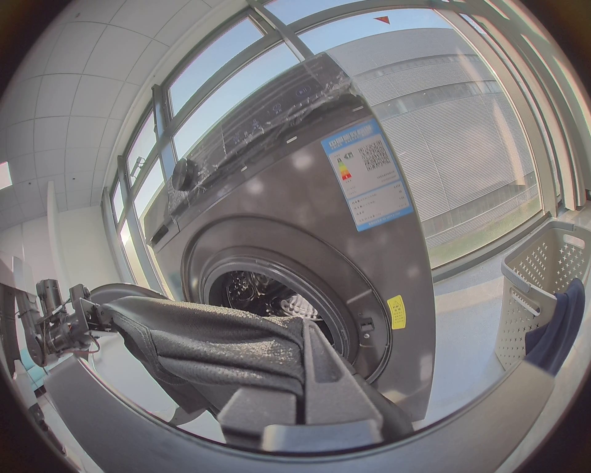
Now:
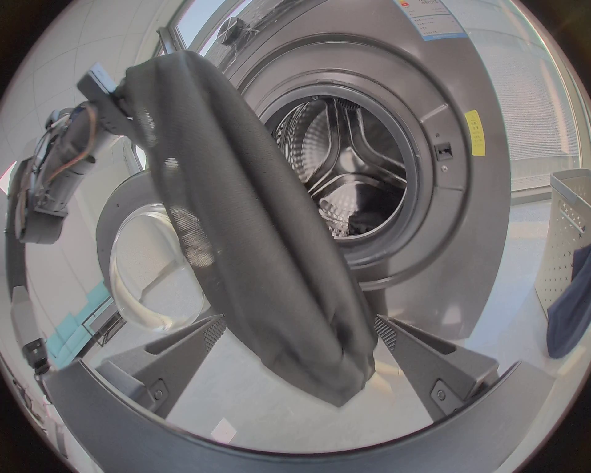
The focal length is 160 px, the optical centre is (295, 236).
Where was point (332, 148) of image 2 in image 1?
hidden
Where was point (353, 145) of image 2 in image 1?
hidden
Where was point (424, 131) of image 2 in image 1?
[349, 310]
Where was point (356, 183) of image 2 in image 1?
hidden
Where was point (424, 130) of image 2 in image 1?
[349, 309]
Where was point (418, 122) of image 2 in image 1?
[344, 303]
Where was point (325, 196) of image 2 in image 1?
[284, 299]
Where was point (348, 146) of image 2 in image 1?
hidden
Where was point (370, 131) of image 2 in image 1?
hidden
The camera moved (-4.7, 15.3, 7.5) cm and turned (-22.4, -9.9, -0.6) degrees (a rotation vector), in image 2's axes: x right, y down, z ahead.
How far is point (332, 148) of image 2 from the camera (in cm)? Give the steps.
Same point in image 1: hidden, so can't triangulate
Depth ~ 46.2 cm
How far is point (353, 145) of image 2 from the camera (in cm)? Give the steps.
Same point in image 1: hidden, so can't triangulate
Depth ~ 42.3 cm
